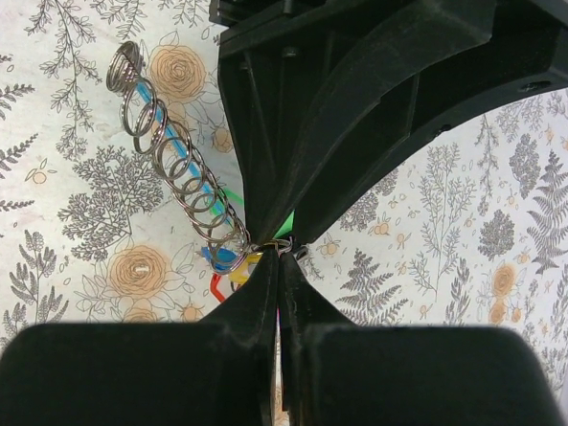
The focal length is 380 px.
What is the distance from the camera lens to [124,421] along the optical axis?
29 mm

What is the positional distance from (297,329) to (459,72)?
9.4cm

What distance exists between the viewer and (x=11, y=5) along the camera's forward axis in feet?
0.72

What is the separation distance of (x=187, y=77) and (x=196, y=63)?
0.01 metres

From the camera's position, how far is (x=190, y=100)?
27.1cm

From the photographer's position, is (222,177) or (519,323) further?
(519,323)

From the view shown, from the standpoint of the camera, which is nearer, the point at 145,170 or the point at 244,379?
the point at 244,379

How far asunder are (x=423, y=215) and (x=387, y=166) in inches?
10.14

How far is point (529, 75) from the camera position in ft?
0.33

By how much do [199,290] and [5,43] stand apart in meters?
0.20

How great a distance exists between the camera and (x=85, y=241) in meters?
0.25

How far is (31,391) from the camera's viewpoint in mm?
30

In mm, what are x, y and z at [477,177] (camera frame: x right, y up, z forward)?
(209, 38, 405)

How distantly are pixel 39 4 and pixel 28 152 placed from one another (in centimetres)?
9.1

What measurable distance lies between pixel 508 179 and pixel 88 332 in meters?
0.48

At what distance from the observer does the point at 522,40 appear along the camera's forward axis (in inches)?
4.00

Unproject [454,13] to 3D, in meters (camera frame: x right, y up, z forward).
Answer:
(0.033, 0.039, 0.072)

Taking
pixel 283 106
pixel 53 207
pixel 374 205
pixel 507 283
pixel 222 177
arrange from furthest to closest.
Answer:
pixel 507 283
pixel 374 205
pixel 222 177
pixel 53 207
pixel 283 106

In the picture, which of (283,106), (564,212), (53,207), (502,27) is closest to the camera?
(502,27)

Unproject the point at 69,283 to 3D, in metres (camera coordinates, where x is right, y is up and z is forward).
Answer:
(-0.147, -0.048, 0.253)

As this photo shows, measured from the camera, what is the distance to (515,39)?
10.3cm

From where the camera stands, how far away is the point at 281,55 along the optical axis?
0.418 feet

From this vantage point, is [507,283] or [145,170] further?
[507,283]
